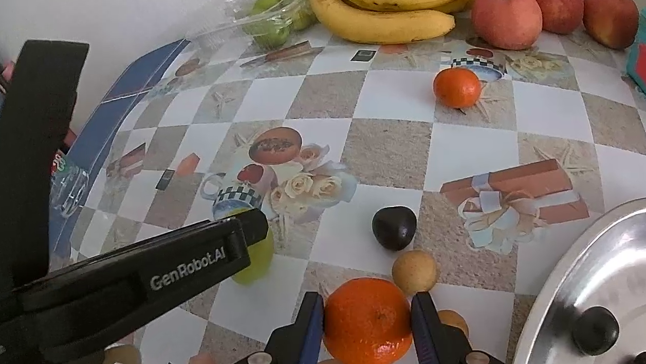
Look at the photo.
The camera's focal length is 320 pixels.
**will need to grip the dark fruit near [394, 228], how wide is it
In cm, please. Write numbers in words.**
three centimetres

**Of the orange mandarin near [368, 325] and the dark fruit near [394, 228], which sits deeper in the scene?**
the dark fruit

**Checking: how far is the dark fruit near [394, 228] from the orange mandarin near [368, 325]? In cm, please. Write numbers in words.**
eight centimetres

